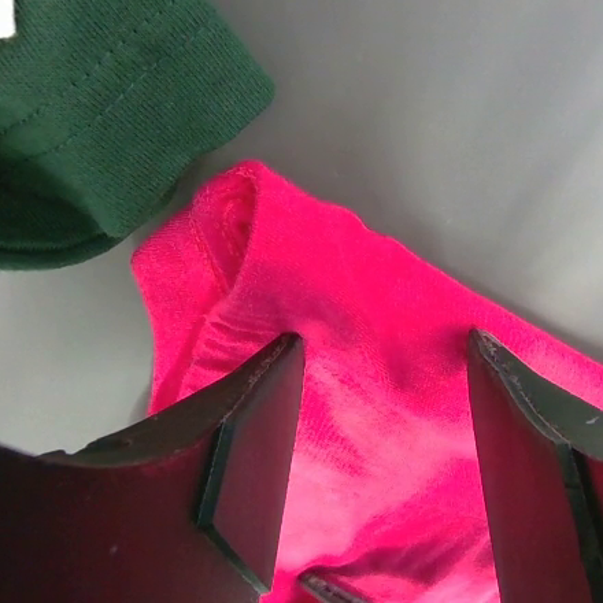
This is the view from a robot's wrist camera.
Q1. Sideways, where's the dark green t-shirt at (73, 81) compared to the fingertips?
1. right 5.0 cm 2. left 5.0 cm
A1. 2

